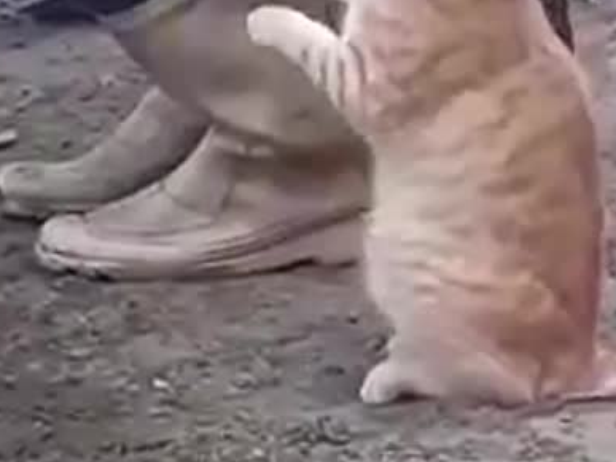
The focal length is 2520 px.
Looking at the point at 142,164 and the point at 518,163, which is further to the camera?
the point at 142,164

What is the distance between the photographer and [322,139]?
2.27m

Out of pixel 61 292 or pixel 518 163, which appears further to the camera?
pixel 61 292

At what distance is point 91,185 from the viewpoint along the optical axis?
2.42m

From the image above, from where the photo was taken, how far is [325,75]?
199 centimetres

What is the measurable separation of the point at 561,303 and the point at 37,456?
42 centimetres

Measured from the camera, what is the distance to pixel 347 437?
6.30 ft

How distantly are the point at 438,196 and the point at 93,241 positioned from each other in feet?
1.59

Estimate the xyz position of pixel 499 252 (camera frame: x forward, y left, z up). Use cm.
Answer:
(190, -14, -2)

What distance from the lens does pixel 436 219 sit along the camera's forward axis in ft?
6.29

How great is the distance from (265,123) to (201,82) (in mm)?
68

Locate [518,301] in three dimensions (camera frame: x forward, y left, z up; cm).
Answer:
(189, -16, -5)

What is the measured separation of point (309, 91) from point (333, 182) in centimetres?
11

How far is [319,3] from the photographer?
222cm

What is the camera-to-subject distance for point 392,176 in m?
1.95

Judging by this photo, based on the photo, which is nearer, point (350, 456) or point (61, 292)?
point (350, 456)

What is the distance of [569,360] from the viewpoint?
1.94m

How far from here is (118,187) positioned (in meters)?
2.41

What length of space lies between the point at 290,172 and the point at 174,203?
0.11 m

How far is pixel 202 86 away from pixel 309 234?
0.17 m

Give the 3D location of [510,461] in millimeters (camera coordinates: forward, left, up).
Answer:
(1864, -150, -171)
